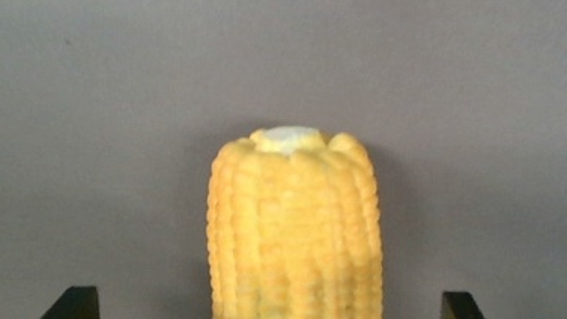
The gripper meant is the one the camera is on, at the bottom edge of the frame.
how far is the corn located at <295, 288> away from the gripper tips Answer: Approximately 13 millimetres.
